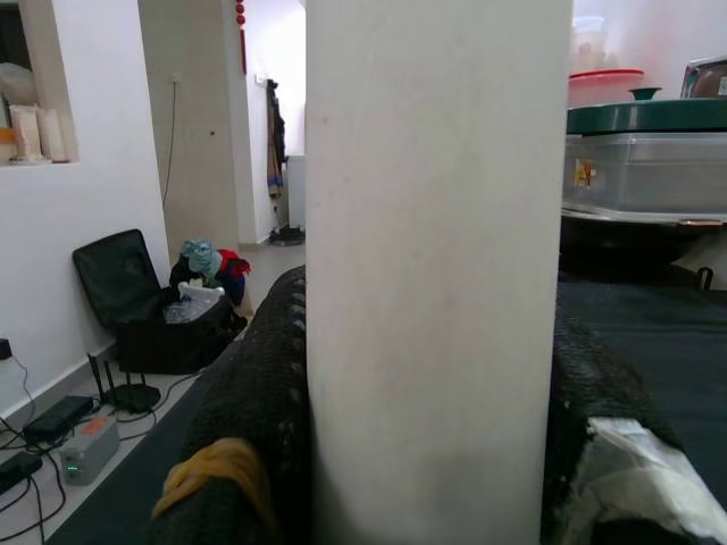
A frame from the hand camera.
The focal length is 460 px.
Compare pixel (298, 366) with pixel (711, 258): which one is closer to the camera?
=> pixel (298, 366)
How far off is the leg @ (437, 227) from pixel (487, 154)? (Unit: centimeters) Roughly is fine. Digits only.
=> 1
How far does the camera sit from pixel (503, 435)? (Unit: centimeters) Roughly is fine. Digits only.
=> 6
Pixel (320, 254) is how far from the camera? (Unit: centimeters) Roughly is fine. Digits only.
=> 6
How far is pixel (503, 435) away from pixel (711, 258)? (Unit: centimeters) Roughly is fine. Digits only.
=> 98
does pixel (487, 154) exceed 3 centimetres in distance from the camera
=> yes
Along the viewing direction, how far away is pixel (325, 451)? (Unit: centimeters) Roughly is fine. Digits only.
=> 6
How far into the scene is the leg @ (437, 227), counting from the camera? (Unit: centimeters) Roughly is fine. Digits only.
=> 5
